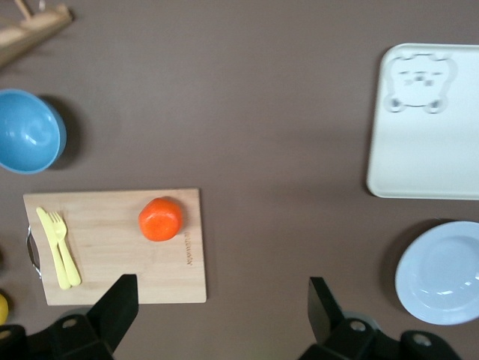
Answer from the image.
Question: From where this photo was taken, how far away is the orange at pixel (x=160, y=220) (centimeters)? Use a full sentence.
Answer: In camera coordinates, the orange at pixel (x=160, y=220) has a depth of 48.6 cm.

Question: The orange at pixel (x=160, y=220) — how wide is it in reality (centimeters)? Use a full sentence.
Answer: For the orange at pixel (x=160, y=220), the width is 7.2 cm.

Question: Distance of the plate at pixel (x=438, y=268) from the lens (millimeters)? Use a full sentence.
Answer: From the lens, the plate at pixel (x=438, y=268) is about 571 mm away.

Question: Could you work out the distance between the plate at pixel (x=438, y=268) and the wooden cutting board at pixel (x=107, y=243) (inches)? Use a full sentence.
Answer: As the crow flies, the plate at pixel (x=438, y=268) to the wooden cutting board at pixel (x=107, y=243) is 25.7 in.

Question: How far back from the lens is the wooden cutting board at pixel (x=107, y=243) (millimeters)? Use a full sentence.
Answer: From the lens, the wooden cutting board at pixel (x=107, y=243) is about 558 mm away.

